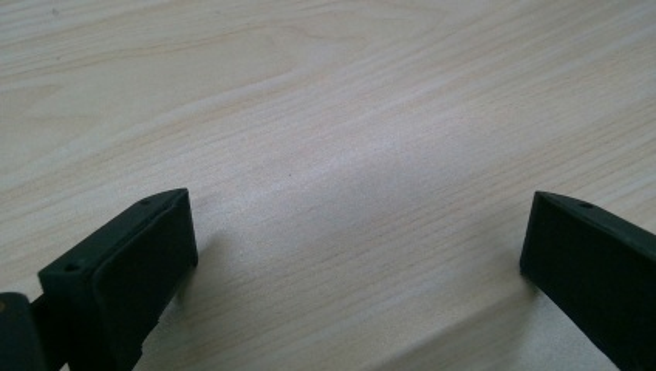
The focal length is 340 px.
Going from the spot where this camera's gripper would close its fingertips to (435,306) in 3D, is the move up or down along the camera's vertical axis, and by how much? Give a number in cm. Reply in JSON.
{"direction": "down", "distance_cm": 2.5}

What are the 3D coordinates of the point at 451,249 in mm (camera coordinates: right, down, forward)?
(36, 19, 98)

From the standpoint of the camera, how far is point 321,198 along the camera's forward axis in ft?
0.345

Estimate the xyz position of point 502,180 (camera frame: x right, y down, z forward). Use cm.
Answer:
(5.6, -0.2, 10.8)

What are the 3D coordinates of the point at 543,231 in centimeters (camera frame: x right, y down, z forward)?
(5.0, 1.1, 7.8)

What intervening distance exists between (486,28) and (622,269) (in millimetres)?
113

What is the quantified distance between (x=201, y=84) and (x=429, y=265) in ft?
0.335

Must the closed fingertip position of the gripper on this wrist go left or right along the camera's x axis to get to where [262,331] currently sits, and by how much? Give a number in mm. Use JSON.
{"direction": "left", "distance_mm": 27}

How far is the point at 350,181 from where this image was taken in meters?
0.108

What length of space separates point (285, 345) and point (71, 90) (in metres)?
0.121

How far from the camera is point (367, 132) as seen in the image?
11.6 centimetres

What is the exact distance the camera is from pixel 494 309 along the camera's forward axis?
91 millimetres

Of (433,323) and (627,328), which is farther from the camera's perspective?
(433,323)

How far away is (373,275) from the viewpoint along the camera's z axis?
3.73 inches

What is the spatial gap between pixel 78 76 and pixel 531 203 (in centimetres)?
16.8

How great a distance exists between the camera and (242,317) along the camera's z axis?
0.295 ft

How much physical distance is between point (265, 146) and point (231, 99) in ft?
0.081

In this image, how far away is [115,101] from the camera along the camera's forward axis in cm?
12.3

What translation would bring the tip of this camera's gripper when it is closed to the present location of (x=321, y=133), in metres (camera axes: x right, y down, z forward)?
(-0.012, -0.025, 0.002)

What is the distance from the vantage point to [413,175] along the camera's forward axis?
0.355 feet

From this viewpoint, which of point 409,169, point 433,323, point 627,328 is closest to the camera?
point 627,328

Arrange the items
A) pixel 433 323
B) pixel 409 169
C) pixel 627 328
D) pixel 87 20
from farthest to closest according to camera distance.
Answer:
pixel 87 20
pixel 409 169
pixel 433 323
pixel 627 328

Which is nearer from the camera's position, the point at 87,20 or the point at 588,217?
the point at 588,217

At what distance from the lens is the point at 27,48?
5.29 inches

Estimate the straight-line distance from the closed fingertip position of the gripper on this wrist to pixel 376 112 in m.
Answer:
0.035

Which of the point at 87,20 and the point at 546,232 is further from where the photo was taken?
the point at 87,20

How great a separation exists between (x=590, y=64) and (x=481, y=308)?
10.8 centimetres
